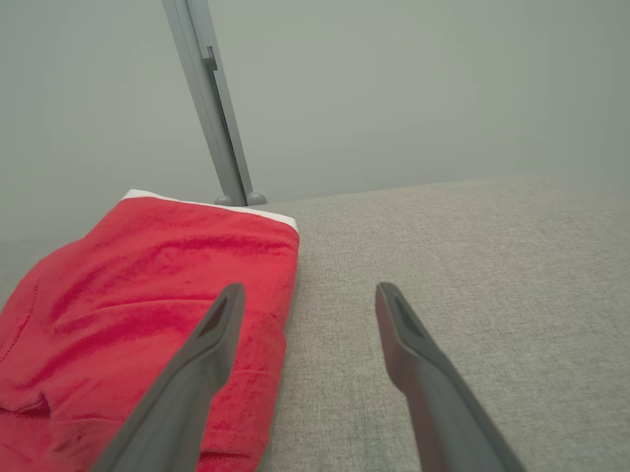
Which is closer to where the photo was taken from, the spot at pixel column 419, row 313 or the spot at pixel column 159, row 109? spot at pixel column 419, row 313
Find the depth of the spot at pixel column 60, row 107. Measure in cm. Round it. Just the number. 58
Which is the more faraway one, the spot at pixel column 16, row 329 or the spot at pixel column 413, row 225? spot at pixel column 413, row 225
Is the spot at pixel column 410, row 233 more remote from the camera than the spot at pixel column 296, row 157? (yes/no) no
